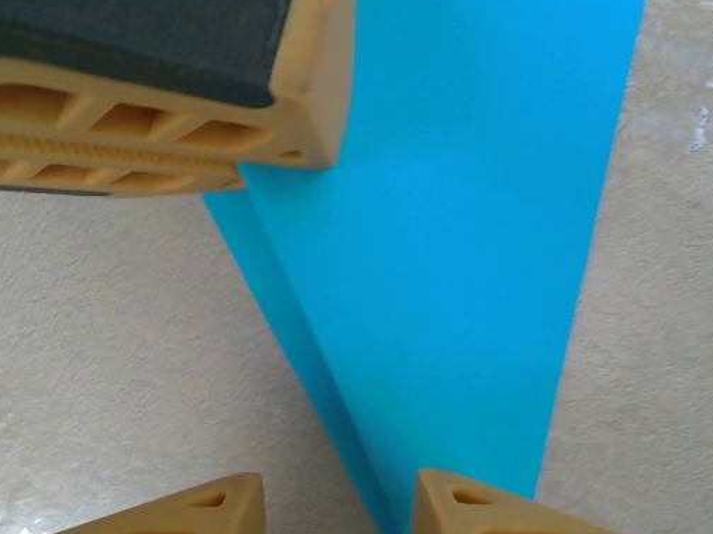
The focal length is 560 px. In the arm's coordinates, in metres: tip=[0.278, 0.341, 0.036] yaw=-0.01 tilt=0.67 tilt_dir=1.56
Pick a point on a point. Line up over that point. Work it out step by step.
Point: pixel (453, 286)
Where the gripper would land: (341, 481)
Error right in the image: about 0.023 m
Error up in the image: about 0.039 m
Image right, in the arm's axes = (cos(yaw), sin(yaw)) = (cos(-0.01), sin(-0.01)) = (1.000, -0.010)
Image up, in the arm's axes = (-sin(yaw), cos(yaw)) = (0.010, 1.000)
Move = error right * image right + error up * image up = 0.023 * (1.000, -0.010) + 0.039 * (0.010, 1.000) = (0.023, 0.039) m
Target = tip + move = (0.278, 0.341) + (0.023, 0.039) = (0.301, 0.380) m
Distance to move = sqrt(0.023^2 + 0.039^2) = 0.045 m
Lined up to begin with (within 0.02 m)? 0.045 >= 0.02, so no
